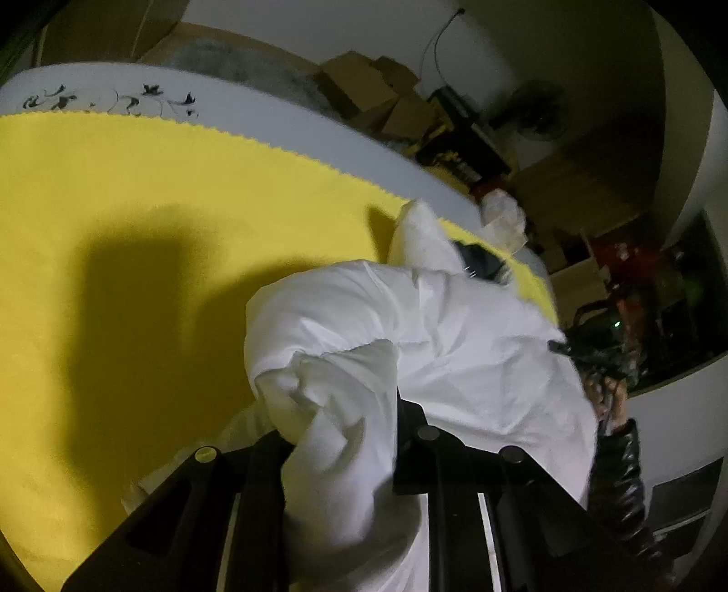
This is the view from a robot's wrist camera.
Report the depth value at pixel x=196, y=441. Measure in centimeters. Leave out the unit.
11.0
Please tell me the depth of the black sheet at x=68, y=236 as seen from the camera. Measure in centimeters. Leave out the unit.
Black sheet not found.
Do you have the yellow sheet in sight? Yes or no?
Yes.
